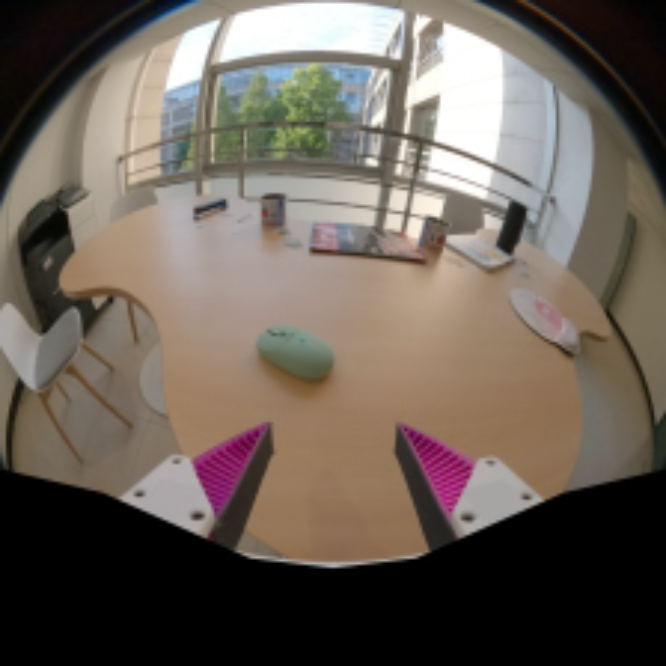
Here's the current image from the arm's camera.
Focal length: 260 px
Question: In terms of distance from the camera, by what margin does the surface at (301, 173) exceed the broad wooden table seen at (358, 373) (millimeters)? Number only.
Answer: 1372

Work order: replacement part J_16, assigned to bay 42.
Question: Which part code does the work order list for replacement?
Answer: J_16

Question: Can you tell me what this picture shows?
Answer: A two-fingered gripper reaches over a curved wooden table holding a green computer mouse, mugs and a few other items, in a room with a large window.

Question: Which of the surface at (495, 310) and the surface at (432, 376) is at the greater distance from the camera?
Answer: surface at (495, 310)

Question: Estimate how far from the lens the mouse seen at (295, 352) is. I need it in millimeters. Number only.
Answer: 300

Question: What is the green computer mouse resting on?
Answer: The green computer mouse is on the wooden table.

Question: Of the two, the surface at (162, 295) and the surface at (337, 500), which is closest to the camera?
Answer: surface at (337, 500)

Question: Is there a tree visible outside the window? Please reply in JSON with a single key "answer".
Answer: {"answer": "yes"}

